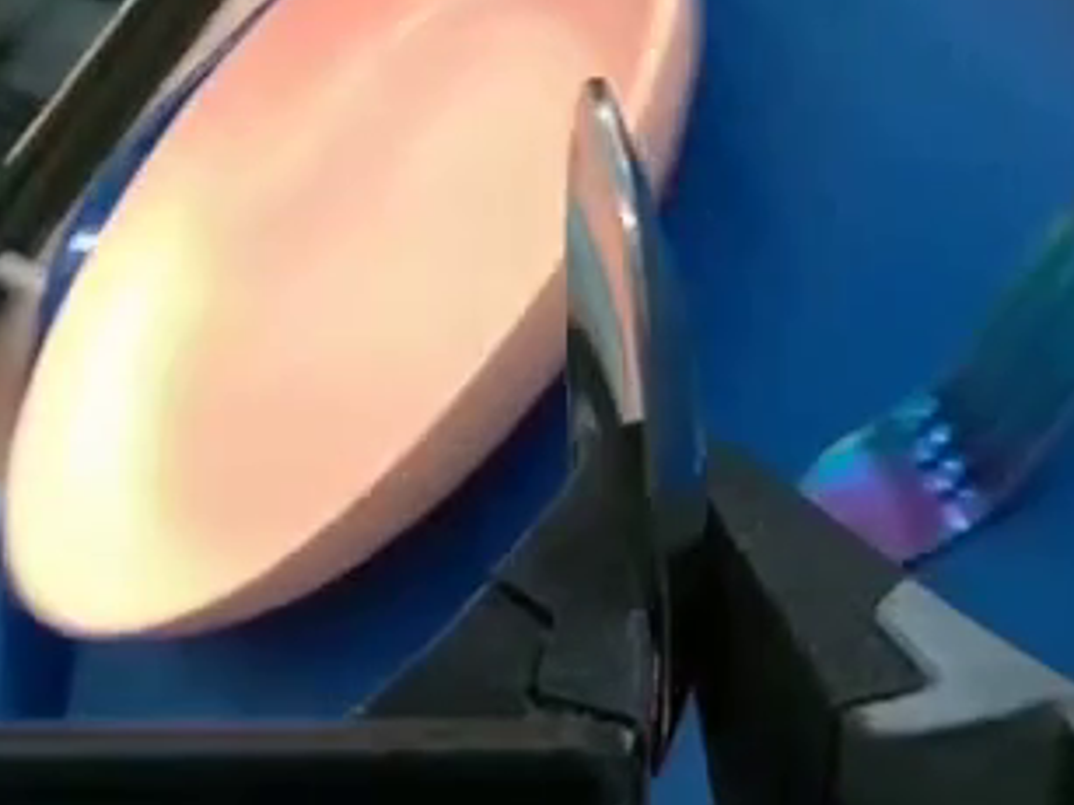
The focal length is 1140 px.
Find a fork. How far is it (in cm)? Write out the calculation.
Location: (925, 474)
Endpoints: (962, 359), (1053, 450)
Apparent span = sqrt((1053 - 962)^2 + (450 - 359)^2) = 129 px
Actual span: about 2.1 cm
Depth = focal length * actual span / apparent span = 1140 * 2.1 / 129 = 18.6 cm
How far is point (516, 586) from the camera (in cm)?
7.3
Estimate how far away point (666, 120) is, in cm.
23.0
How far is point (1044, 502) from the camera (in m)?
0.17
